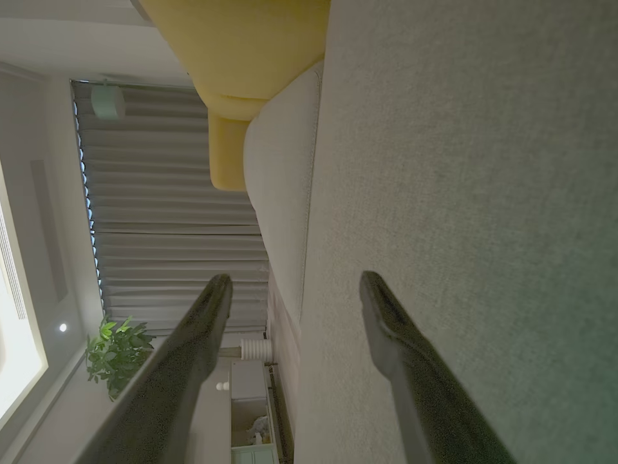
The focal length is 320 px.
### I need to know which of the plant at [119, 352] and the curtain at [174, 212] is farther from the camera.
the curtain

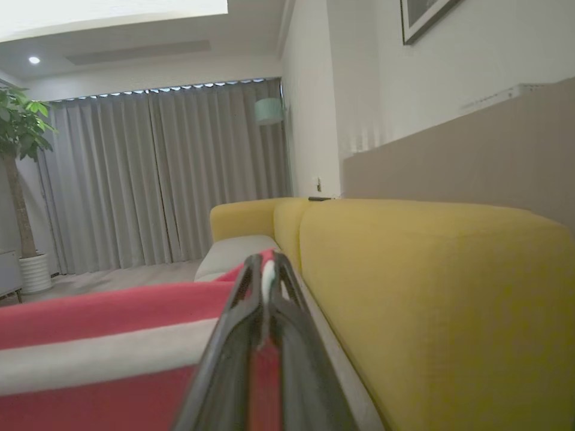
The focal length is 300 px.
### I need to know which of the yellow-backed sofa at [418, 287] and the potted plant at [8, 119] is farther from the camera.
the potted plant

